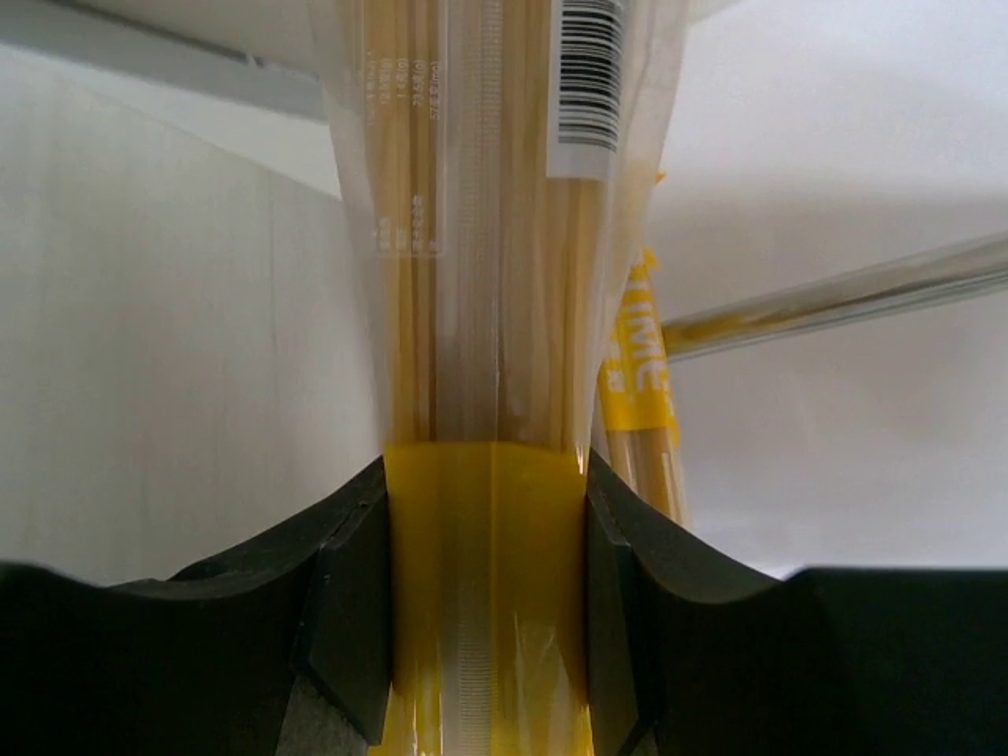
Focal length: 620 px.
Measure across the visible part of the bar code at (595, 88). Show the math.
Real size: about 1.1 cm
Edge pixels: (552, 87), (619, 90)
Size in pixels = sqrt((619 - 552)^2 + (90 - 87)^2) = 67 px
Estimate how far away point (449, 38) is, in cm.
8.9
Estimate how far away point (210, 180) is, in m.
0.187
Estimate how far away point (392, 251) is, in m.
0.095
